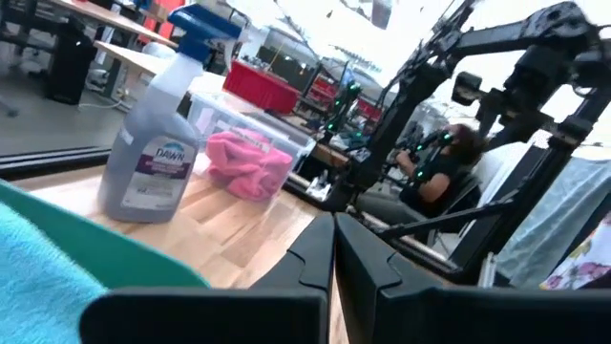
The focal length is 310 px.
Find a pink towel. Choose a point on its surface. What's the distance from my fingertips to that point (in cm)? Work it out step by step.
Where the fingertips would meet: pixel (336, 228), depth ≈ 11.0 cm
Pink towel: pixel (251, 168), depth ≈ 60.5 cm
Ahead = object depth − fingertip depth = 60.5 − 11.0 = 49.5 cm
Right of the fingertips ≈ -11.9 cm
Down from the fingertips ≈ -3.1 cm
Straight-line distance = √(ahead² + right² + down²) = √(49.5² + (-11.9)² + (-3.1)²) = 51.0 cm
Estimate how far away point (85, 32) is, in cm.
319.6
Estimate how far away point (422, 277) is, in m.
0.06
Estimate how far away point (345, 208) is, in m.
0.79
